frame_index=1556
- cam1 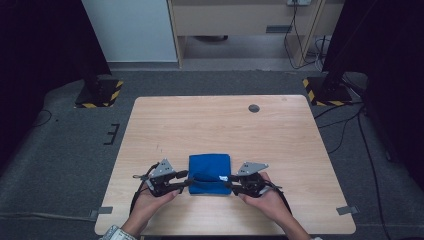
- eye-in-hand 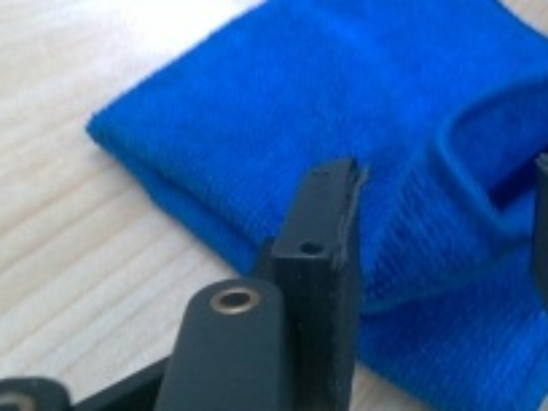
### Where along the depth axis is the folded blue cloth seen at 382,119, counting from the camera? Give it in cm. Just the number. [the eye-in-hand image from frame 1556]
17

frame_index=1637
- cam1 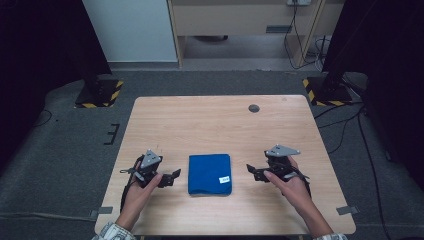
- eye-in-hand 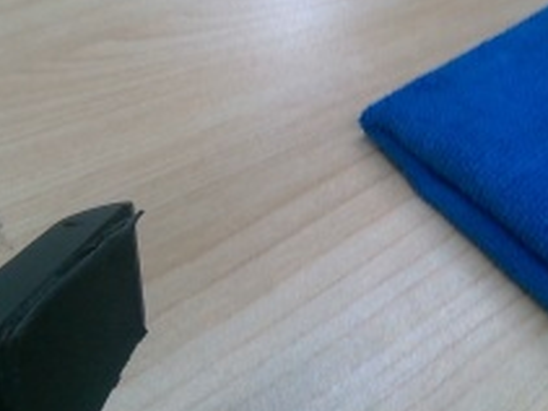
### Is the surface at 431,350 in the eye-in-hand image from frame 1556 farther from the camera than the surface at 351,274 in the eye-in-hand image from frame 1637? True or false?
false

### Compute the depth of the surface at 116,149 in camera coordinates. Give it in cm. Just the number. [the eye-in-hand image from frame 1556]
18

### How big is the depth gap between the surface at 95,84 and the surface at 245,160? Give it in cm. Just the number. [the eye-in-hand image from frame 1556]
4

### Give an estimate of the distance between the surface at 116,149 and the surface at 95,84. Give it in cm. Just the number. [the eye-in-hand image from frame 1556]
4

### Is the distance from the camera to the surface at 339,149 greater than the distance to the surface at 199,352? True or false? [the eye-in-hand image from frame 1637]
true

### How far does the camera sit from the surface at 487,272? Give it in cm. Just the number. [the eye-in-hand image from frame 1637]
16

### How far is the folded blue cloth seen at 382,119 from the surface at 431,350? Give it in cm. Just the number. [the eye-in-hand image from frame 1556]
7

